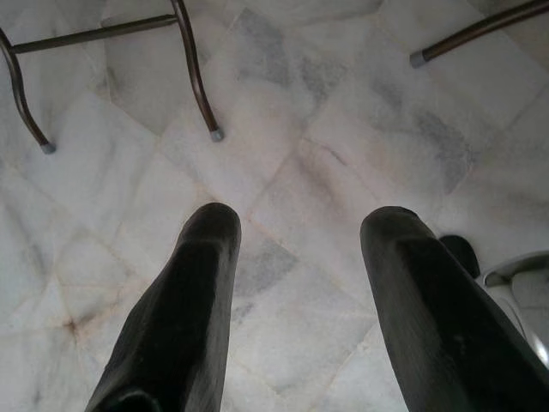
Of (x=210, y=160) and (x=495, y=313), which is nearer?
(x=495, y=313)

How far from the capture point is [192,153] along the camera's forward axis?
72.9 cm

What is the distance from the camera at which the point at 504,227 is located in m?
0.575

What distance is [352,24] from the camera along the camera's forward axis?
653 millimetres

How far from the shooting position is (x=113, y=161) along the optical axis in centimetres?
79.3

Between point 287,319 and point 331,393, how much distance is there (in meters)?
0.151

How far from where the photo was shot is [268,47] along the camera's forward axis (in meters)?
0.695

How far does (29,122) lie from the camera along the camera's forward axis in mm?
786

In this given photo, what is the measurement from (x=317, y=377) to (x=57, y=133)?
805 millimetres

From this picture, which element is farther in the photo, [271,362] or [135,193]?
[135,193]

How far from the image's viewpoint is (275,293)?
67.3 centimetres

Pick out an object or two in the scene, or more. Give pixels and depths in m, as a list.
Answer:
- floor (284,129): 0.677 m

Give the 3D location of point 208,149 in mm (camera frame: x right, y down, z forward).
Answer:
(-140, -112, 719)

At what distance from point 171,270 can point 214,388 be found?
23 mm

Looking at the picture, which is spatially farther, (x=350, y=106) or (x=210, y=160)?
(x=210, y=160)

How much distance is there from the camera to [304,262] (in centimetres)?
65.9

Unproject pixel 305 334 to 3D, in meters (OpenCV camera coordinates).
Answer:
(0.054, 0.239, 0.655)

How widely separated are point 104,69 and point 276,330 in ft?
2.299
